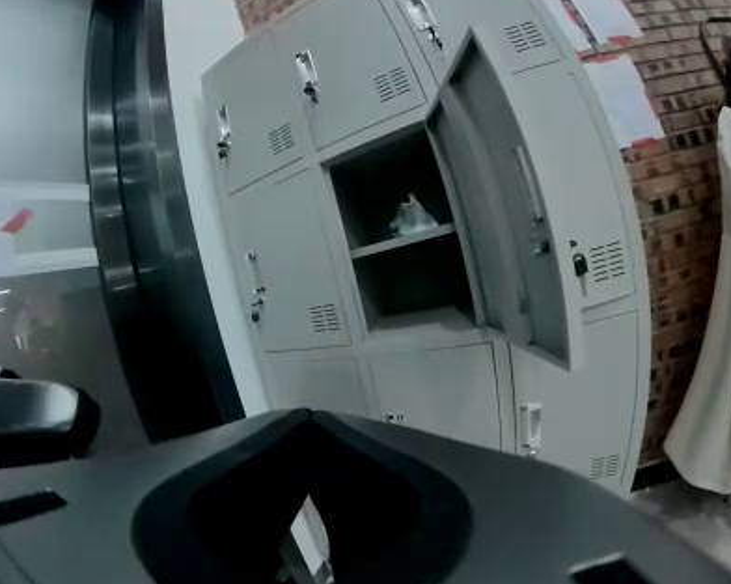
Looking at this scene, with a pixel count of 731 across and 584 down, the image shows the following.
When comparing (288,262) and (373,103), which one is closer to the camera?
(373,103)

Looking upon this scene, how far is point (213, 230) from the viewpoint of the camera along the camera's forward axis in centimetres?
71.4

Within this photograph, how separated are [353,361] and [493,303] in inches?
13.18

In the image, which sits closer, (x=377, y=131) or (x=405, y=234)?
(x=377, y=131)

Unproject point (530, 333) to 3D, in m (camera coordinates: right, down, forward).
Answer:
(0.246, 0.063, 0.401)

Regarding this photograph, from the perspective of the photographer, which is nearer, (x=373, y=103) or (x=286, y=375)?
(x=373, y=103)

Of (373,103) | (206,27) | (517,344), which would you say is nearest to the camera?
(517,344)

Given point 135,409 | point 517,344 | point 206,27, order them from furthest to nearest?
point 206,27 > point 135,409 > point 517,344

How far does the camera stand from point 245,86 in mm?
619

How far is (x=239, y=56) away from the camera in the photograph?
23.85 inches

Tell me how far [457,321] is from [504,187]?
0.351m

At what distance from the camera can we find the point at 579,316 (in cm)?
28.7

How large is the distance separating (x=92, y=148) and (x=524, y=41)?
1.138 metres

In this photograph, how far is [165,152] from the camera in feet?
1.863

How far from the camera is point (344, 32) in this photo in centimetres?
50.9

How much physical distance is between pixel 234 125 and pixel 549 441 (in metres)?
1.103

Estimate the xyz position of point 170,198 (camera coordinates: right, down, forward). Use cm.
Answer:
(-48.5, -23.3, 57.9)

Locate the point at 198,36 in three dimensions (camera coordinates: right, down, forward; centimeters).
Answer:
(-59.2, -96.6, 69.6)

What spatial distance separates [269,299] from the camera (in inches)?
28.16

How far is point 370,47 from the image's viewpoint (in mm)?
503

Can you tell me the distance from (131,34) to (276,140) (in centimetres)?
73.5

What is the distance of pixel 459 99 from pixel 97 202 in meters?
0.920

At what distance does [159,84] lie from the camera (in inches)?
21.54
